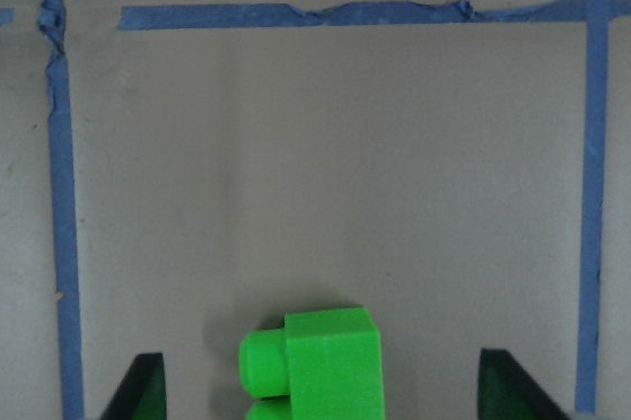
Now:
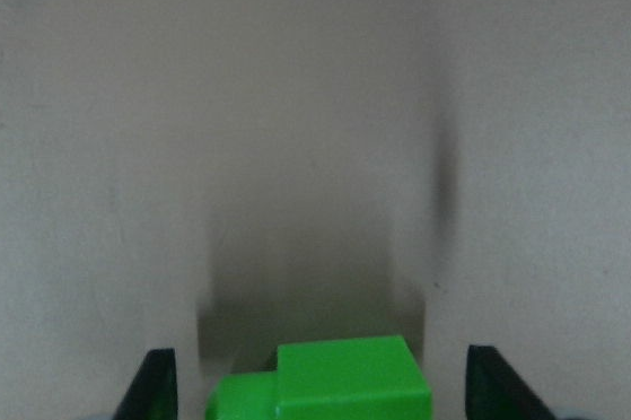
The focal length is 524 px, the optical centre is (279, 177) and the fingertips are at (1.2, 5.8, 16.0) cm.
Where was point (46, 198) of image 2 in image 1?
[137, 218]
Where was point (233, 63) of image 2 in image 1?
[257, 132]
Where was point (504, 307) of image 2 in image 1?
[433, 288]
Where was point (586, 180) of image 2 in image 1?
[482, 204]
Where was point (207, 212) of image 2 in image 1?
[240, 227]
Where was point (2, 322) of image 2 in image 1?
[104, 300]
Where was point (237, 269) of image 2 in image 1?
[258, 264]
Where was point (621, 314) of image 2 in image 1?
[510, 293]
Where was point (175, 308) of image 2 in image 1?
[218, 290]
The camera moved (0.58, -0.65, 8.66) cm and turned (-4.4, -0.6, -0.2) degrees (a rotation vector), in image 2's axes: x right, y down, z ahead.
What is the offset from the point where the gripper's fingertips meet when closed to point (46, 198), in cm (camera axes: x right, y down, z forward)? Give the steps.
In image 1: (137, 218)
Lens distortion: small
Without the rotation = (137, 218) rotated by (4.4, 0.6, 0.2) degrees = (143, 177)
Shift in x = 143 − 46 = 97 px
Pixels from centre = 143 − 279 = -136 px
Depth = (focal length × move right − pixels from centre × move ahead) ÷ shift = (524 × 0.58 − (-136) × 8.66) ÷ 97 = (303.92 − (-1177.76)) ÷ 97 = 1481.68 ÷ 97 = 15.3 cm
Right of the camera = (x − centre x) × depth ÷ focal length = (46 − 279) × 15.3 ÷ 524 = -6.8 cm
Down from the camera = (y − centre y) × depth ÷ focal length = (198 − 177) × 15.3 ÷ 524 = 0.6 cm
Offset = (right, down, depth) − fingertips = (-6.8, 0.6, 15.3) − (1.2, 5.8, 16.0) = (-8.0, -5.2, -0.7) cm
If I closed now, would that point be between the fingertips? no
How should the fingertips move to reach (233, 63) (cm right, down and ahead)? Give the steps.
In image 1: (257, 132)
Lens distortion: small
Without the rotation = (257, 132) rotated by (4.4, 0.6, 0.2) degrees = (263, 91)
Shift in x = 263 − 233 = 30 px
Pixels from centre = 263 − 279 = -16 px
Depth = (focal length × move right − pixels from centre × move ahead) ÷ shift = (524 × 0.58 − (-16) × 8.66) ÷ 30 = (303.92 − (-138.56)) ÷ 30 = 442.48 ÷ 30 = 14.7 cm
Right of the camera = (x − centre x) × depth ÷ focal length = (233 − 279) × 14.7 ÷ 524 = -1.3 cm
Down from the camera = (y − centre y) × depth ÷ focal length = (63 − 177) × 14.7 ÷ 524 = -3.2 cm
Offset = (right, down, depth) − fingertips = (-1.3, -3.2, 14.7) − (1.2, 5.8, 16.0) = (-2.5, -9.0, -1.3) cm
If I closed now, would that point be between the fingertips? no
